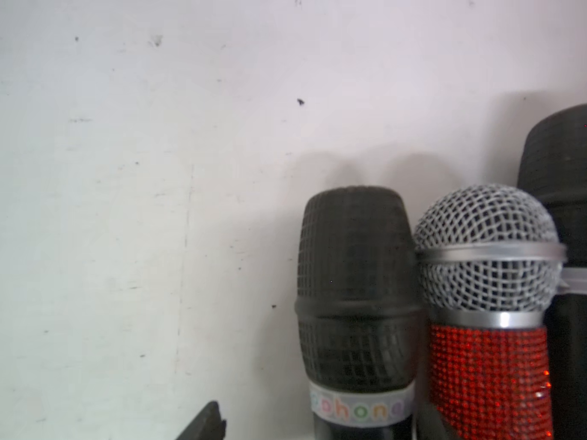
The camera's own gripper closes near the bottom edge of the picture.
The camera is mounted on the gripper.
**Question:** tcp to the black microphone at (x=355, y=284) along the approach axis, how far
**Answer:** about 0.6 inches

**Question:** How far laterally do the gripper fingers have to travel to be aligned with the red microphone at (x=486, y=379)?
**Answer:** 2.1 inches right

**Question:** The red microphone at (x=486, y=379) — how far ahead of the fingertips along the approach axis?
**Answer:** about 0.2 inches

